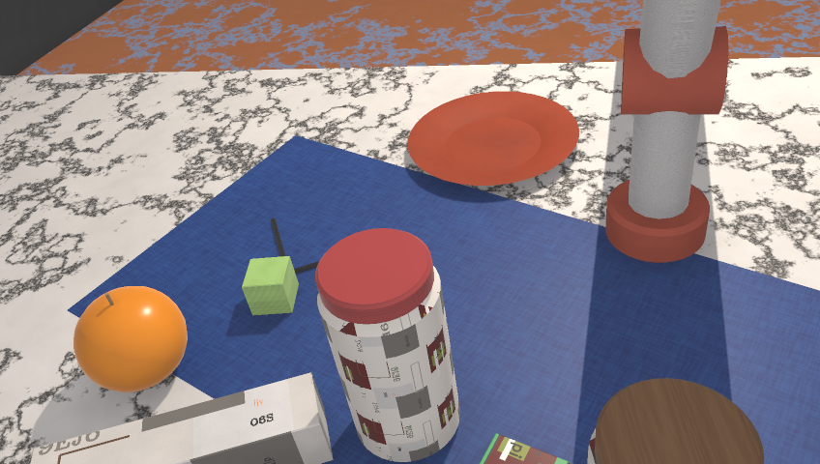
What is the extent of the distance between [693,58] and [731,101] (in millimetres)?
308

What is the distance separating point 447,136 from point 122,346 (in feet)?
1.268

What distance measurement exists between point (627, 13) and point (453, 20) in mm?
613

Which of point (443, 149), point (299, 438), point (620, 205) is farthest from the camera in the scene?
point (443, 149)

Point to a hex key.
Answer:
[282,250]

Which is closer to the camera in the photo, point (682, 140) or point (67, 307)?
point (682, 140)

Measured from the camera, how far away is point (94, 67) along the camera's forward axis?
279.5 centimetres

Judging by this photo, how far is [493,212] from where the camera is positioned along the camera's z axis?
650 mm

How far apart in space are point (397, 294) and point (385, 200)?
31.4 centimetres

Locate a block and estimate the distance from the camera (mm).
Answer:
[271, 285], 567 mm

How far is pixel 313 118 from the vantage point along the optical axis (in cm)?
82.4

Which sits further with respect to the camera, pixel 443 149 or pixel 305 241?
pixel 443 149

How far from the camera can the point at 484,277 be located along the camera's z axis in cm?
58.7

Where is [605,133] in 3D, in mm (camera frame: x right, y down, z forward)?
(195, -98, 721)

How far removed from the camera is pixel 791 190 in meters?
0.617

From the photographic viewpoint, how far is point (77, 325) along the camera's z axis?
1.698ft

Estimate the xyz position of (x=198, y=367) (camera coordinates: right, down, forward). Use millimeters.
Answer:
(-162, 104, 555)

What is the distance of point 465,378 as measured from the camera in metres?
0.512

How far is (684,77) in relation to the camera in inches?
18.75
